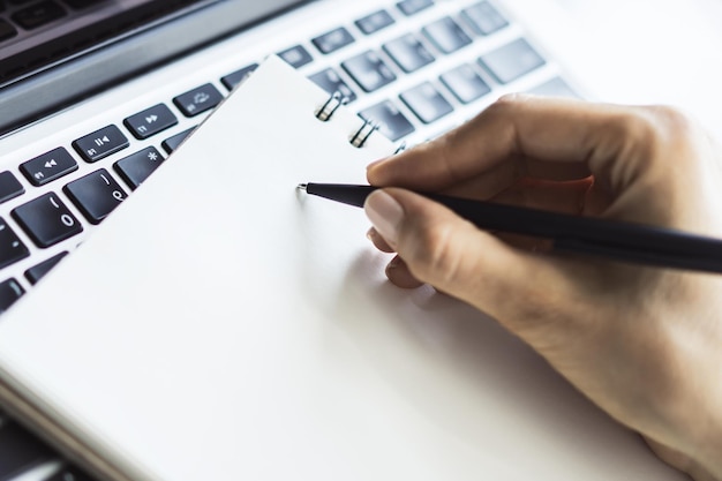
I'm about to grab the black keyboard key seen at column 47, row 220. How wide is it? (Unit: cm) Reply in plain English. Answer: About 1.7 centimetres.
The black keyboard key seen at column 47, row 220 is how far from the camera? (Unit: cm) Reply in plain English. Answer: Maybe 31.6 centimetres.
